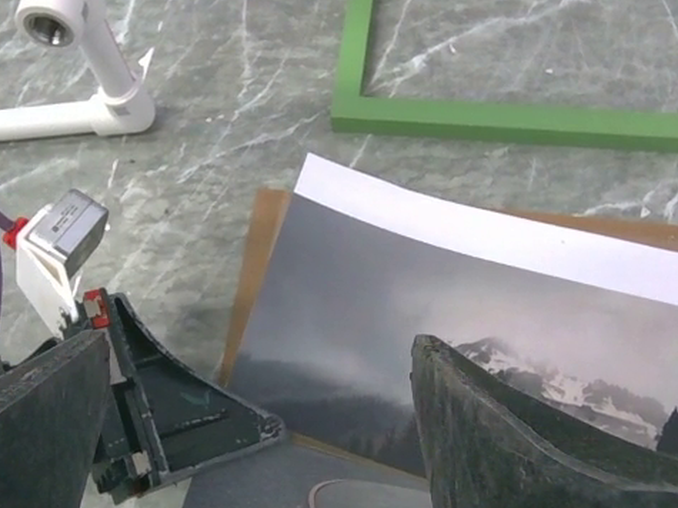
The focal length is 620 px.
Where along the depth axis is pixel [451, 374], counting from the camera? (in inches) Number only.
4.6
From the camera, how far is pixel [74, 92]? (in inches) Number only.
20.7
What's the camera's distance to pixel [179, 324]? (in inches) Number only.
17.3
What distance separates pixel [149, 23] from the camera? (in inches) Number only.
21.7
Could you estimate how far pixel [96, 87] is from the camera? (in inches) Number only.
20.7
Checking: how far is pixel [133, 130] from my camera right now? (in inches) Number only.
19.3
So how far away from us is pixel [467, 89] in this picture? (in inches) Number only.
19.8
